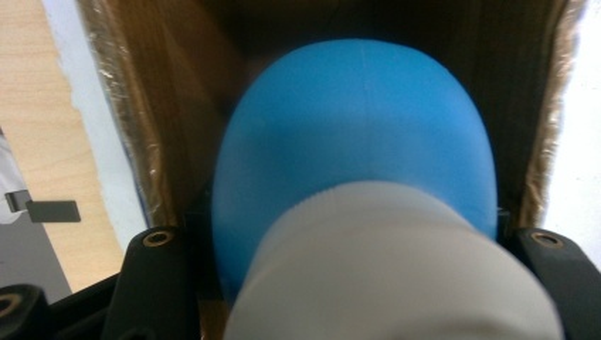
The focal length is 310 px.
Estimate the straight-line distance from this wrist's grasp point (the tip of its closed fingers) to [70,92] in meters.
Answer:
0.243

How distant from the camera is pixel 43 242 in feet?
1.049

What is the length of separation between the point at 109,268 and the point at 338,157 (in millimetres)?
315

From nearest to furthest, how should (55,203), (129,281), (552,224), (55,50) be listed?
(129,281) < (55,50) < (552,224) < (55,203)

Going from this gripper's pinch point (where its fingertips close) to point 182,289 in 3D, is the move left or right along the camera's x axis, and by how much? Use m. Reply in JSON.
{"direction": "left", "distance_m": 0.037}

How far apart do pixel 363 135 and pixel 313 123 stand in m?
0.013

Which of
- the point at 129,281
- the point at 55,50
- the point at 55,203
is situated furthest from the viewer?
the point at 55,203

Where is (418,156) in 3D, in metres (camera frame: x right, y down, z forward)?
(0.032, -0.004, 0.082)

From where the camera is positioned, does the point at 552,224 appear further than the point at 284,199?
Yes

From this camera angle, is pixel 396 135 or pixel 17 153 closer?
pixel 396 135

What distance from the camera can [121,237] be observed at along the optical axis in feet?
0.909

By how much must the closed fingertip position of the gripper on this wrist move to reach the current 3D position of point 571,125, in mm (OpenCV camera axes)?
(195, -36, 119)

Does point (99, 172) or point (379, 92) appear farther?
point (99, 172)

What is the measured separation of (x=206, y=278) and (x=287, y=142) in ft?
0.166

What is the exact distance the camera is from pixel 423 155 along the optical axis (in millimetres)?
82

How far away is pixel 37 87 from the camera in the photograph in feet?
0.799

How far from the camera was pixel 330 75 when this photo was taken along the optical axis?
8.5 cm

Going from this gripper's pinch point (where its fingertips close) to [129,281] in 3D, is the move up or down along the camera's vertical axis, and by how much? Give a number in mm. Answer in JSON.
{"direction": "down", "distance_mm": 24}

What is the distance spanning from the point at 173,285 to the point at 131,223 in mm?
233

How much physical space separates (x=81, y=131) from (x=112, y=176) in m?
0.047

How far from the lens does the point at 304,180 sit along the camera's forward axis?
3.23 inches

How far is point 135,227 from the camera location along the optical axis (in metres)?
0.271

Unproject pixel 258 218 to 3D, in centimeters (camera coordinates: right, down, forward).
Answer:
(-1.2, 1.3, 8.5)

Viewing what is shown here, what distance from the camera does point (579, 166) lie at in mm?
242

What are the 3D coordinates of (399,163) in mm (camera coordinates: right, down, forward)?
(26, -2, 81)

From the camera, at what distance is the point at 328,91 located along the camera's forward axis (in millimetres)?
83

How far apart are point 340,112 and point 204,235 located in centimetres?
5.7
